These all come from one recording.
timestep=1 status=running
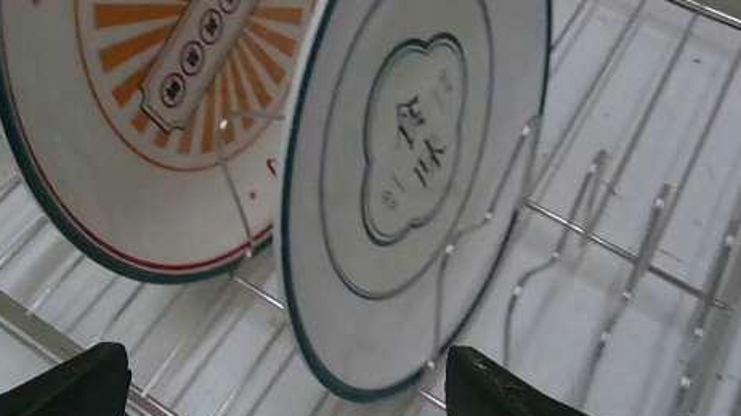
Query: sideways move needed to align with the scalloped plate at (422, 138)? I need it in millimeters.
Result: Right: 46 mm
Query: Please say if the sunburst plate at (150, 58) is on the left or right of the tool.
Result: Left
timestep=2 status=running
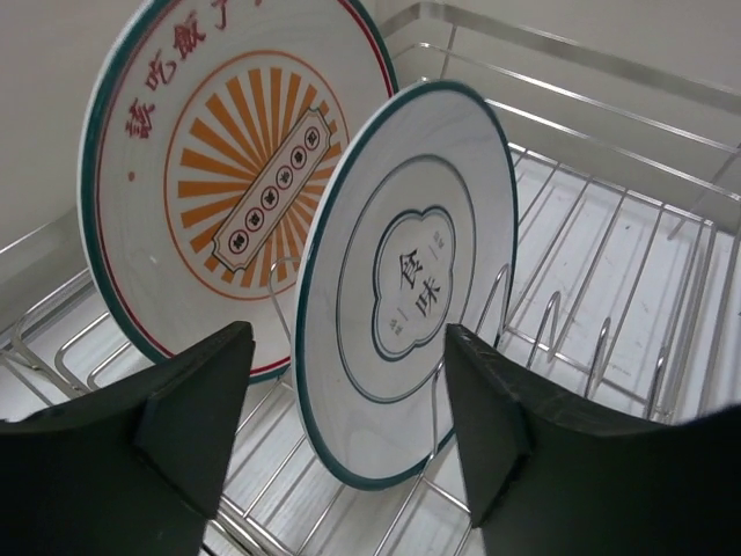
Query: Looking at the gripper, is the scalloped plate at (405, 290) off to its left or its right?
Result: Right
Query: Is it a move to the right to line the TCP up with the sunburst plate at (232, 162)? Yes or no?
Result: No
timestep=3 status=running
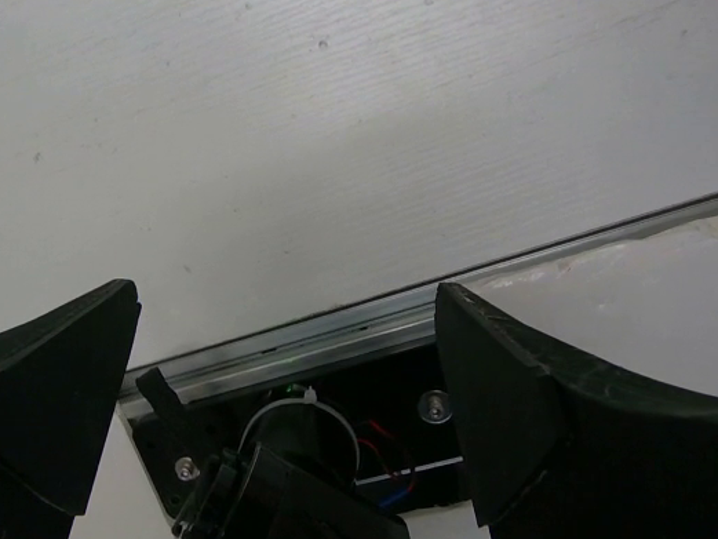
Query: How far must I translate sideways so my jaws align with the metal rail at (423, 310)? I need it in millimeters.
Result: Right: 70 mm
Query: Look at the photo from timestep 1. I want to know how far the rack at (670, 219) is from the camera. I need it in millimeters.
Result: 326 mm
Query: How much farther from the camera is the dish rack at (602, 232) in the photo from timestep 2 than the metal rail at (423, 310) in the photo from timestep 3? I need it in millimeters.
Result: 85 mm
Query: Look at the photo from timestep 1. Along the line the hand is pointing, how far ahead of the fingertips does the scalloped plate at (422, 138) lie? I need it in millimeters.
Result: 99 mm
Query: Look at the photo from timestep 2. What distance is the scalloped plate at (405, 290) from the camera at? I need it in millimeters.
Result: 206 mm
